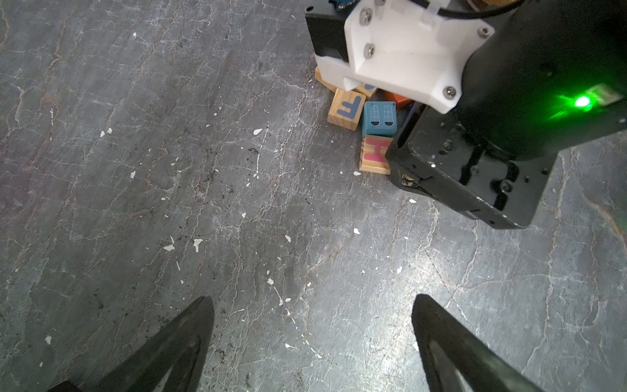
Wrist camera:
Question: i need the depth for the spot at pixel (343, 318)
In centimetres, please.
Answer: It's 18.4 cm away.

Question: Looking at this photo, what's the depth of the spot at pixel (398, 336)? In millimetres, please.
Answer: Approximately 181 mm.

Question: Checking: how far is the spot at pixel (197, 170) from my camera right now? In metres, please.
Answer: It's 0.209 m away.

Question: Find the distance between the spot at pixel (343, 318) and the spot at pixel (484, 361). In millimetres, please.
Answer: It's about 138 mm.

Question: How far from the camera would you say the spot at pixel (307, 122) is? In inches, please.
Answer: Around 8.7 in.

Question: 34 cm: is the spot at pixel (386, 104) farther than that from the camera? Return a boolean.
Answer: false

